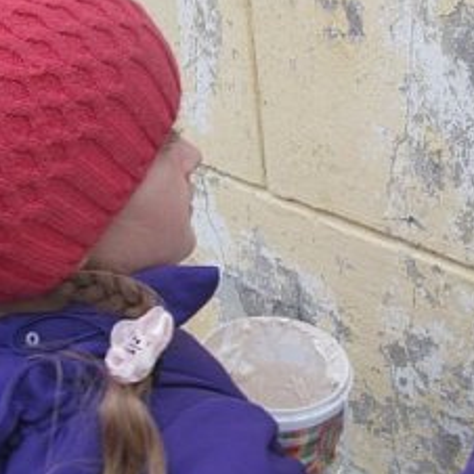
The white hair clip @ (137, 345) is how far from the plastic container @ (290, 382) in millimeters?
Just about 284 millimetres.
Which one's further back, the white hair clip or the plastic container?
That would be the plastic container.
